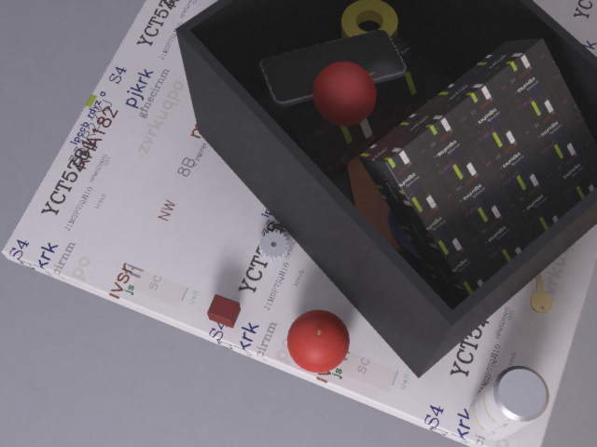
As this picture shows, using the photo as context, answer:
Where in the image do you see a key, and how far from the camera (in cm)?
(541, 298), 98.0 cm

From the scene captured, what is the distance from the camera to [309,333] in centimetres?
90.4

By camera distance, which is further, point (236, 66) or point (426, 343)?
point (236, 66)

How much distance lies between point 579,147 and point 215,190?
1.381 feet

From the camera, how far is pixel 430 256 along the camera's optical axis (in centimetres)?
86.2

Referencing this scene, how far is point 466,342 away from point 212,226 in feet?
1.061

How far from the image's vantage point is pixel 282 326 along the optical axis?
0.971 meters

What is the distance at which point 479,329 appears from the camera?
970 millimetres

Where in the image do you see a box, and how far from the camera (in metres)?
(486, 165), 0.832 metres

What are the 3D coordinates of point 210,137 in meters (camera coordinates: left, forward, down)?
(0.106, 1.029, -0.103)

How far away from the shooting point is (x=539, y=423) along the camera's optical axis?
3.054 ft

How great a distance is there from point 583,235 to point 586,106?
0.181 metres

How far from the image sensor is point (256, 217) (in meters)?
1.021

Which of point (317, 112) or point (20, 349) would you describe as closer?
point (317, 112)

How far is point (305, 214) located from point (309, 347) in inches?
5.52

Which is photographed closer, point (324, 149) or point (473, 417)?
point (473, 417)

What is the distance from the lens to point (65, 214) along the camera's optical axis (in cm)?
102.2

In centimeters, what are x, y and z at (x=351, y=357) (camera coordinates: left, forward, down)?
(-5.9, 95.8, 14.9)

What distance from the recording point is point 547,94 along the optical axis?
0.845 meters
